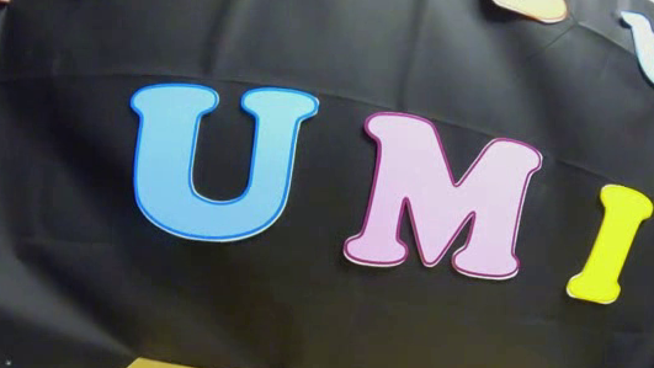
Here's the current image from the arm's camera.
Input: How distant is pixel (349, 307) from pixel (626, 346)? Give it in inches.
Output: 29.9 inches
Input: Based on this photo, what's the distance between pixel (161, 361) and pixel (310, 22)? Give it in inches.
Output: 32.6 inches
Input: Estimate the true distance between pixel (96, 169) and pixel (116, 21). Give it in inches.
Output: 14.5 inches
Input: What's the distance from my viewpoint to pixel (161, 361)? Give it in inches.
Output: 27.3 inches
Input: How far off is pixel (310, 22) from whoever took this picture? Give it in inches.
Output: 28.3 inches
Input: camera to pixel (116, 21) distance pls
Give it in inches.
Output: 27.1 inches
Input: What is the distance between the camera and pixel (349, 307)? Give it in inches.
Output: 27.6 inches
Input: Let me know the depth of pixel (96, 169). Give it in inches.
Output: 25.9 inches
